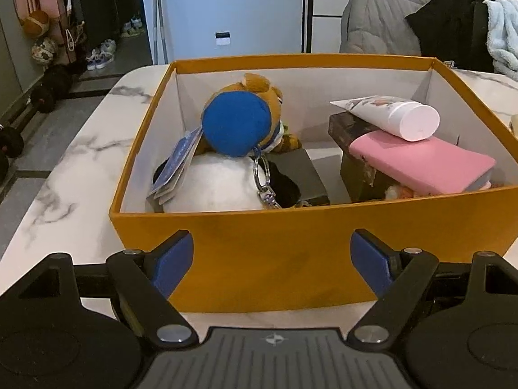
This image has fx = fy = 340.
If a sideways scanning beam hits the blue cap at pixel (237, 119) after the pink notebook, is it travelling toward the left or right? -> left
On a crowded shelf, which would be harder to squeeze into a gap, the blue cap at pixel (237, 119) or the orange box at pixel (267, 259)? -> the orange box
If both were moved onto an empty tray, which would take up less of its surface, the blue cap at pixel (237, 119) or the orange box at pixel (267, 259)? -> the blue cap
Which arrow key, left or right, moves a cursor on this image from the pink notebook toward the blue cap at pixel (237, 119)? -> left
